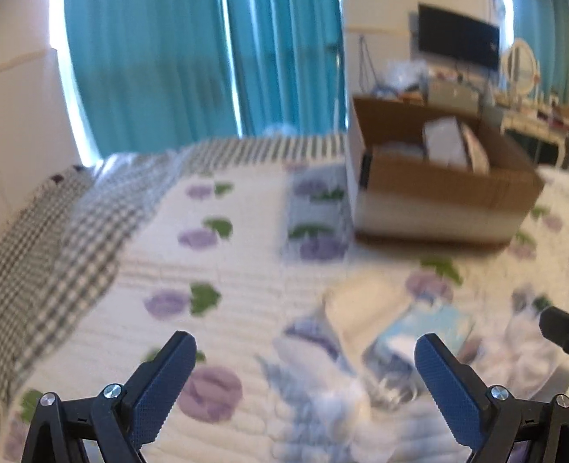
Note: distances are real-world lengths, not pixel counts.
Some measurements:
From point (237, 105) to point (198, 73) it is 0.60 meters.
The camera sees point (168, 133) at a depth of 1.25 meters.
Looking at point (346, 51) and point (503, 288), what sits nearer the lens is point (503, 288).
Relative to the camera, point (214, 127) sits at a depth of 1.73 meters.
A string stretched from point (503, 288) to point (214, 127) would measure 1.86 meters.
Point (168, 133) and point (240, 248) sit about 1.25 meters from each other.
